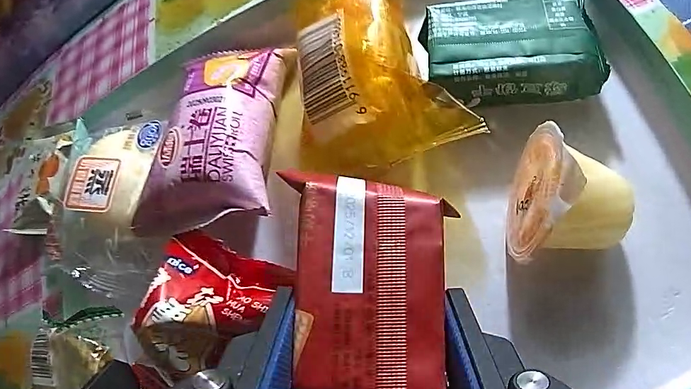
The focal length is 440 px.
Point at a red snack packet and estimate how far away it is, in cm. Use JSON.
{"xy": [370, 242], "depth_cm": 11.6}
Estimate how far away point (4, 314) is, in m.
0.241
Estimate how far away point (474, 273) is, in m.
0.157
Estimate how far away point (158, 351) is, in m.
0.136
